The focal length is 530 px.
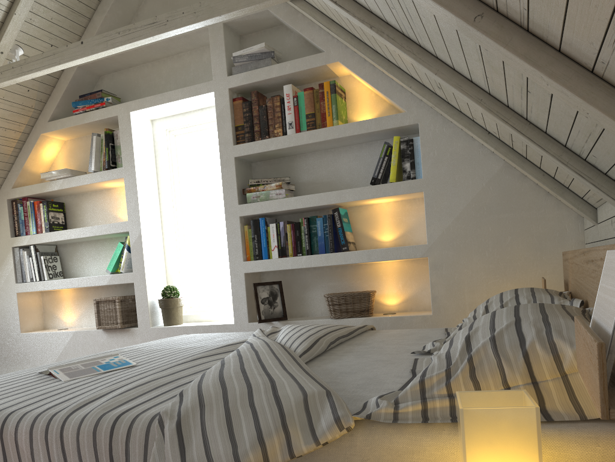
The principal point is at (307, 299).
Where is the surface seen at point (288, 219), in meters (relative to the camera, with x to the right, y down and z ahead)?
(-0.11, -0.47, 3.10)

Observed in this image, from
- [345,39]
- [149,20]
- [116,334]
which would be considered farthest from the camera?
[116,334]

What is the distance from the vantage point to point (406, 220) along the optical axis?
9.31 feet

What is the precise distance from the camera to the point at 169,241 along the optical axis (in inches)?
135

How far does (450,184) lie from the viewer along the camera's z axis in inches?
100

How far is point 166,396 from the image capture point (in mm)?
1173

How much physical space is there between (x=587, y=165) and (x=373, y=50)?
1.13m

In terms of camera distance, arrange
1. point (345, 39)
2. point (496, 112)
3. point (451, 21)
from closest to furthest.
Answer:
1. point (451, 21)
2. point (496, 112)
3. point (345, 39)

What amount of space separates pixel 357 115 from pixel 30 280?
2.48 metres

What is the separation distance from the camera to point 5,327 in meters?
3.77

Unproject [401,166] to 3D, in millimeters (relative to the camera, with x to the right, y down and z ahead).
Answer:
(491, -693, 2761)

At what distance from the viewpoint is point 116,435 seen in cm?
101

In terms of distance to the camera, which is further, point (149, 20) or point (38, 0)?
point (38, 0)

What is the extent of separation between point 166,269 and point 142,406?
8.08 feet

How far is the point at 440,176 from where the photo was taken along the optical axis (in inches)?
101

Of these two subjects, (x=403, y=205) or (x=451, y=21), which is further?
(x=403, y=205)

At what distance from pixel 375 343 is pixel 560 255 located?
3.67 feet

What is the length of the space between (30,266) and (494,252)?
3.03 metres

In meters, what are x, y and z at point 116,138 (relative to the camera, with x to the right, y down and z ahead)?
(-1.19, -1.01, 3.30)

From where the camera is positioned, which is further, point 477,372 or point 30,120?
point 30,120

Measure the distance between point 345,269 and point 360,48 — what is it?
1187mm

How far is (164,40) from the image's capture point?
10.2 feet

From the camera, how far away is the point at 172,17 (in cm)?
244
